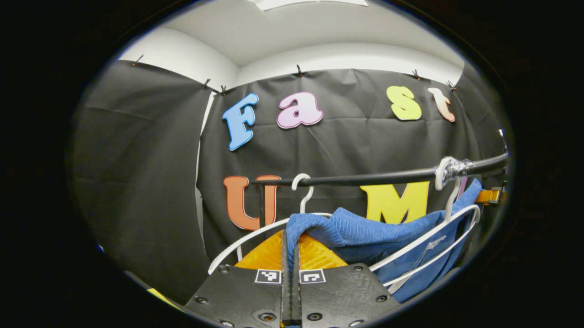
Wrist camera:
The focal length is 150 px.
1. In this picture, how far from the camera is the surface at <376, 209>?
45.1cm
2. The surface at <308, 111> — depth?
60.9cm
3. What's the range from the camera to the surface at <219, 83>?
116.7cm
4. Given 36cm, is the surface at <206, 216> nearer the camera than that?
No
